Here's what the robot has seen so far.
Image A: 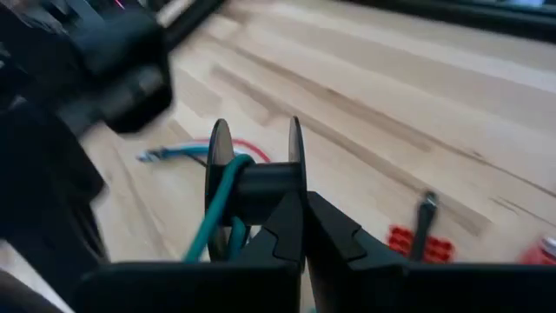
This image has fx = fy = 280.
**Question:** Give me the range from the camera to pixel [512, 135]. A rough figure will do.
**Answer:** 24 cm.

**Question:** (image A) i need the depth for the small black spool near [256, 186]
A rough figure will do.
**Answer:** 12 cm.

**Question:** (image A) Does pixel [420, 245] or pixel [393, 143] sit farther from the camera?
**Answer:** Pixel [393, 143].

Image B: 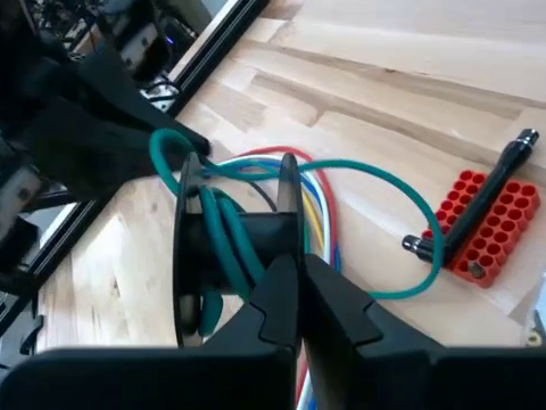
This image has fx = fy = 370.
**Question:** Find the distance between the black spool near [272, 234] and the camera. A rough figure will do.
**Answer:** 11 cm.

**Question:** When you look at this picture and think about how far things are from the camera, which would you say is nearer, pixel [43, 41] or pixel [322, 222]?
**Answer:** Pixel [43, 41].

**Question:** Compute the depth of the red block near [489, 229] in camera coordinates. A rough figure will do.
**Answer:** 22 cm.

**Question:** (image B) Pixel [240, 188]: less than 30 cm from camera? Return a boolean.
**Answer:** False

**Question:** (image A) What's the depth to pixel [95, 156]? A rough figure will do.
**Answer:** 48 cm.

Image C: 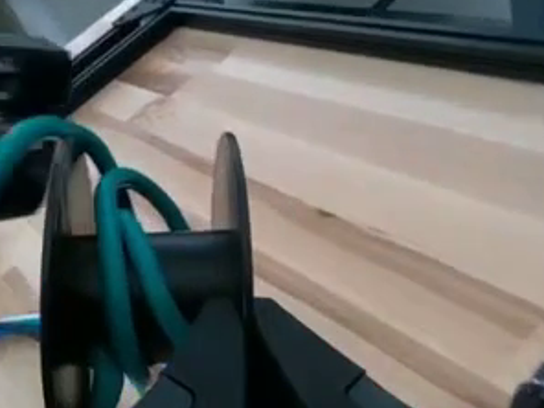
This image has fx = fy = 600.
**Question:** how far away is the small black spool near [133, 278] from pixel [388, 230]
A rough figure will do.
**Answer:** 25 cm.

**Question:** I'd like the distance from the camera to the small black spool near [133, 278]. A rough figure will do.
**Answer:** 11 cm.

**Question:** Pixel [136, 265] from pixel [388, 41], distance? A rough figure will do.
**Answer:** 38 cm.

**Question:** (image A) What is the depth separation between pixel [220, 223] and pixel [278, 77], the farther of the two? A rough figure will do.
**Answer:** 28 cm.

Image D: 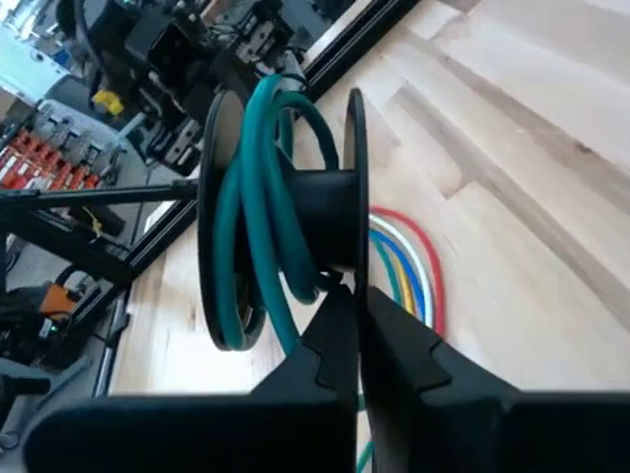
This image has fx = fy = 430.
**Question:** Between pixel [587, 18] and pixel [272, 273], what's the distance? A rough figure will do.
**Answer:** 35 cm.

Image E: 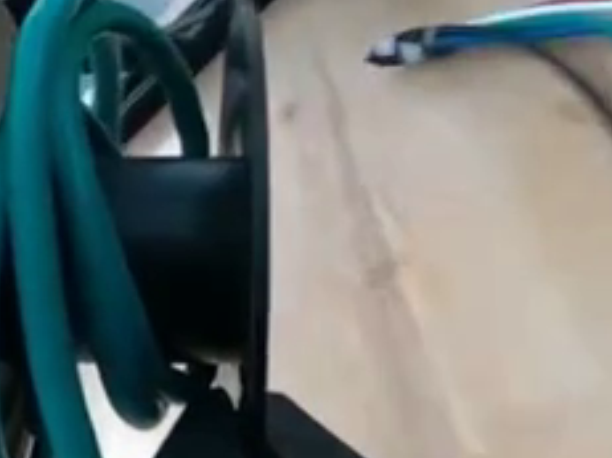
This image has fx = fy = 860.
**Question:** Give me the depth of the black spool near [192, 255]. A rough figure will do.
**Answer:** 10 cm.

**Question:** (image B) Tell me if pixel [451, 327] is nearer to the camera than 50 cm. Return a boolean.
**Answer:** True

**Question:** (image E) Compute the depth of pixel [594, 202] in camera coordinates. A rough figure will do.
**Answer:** 31 cm.

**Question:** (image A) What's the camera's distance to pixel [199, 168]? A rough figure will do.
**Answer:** 37 cm.

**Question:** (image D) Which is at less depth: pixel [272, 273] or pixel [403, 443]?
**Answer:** Pixel [403, 443].

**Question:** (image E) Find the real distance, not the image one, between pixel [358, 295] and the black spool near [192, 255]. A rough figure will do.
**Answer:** 27 cm.

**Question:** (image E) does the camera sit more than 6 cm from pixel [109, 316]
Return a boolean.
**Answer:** True

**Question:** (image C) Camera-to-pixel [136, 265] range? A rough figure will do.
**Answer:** 11 cm.

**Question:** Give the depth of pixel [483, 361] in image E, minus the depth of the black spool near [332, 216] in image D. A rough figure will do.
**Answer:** 20 cm.

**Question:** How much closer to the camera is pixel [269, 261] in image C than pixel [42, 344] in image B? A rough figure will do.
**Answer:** 19 cm.

